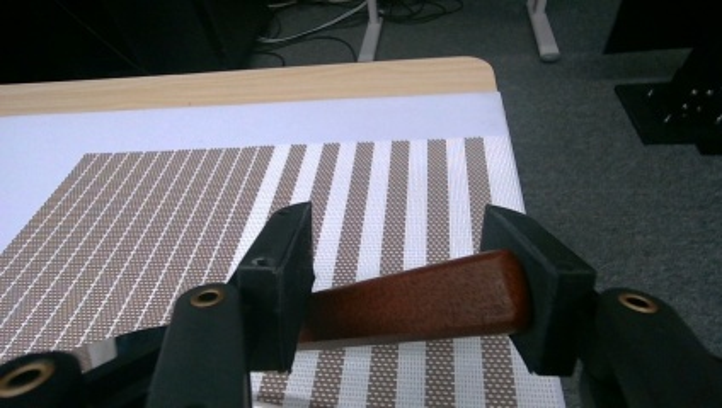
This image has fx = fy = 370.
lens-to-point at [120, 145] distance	11.0 in.
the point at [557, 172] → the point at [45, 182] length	48.3 in.
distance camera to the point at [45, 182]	10.4 in.
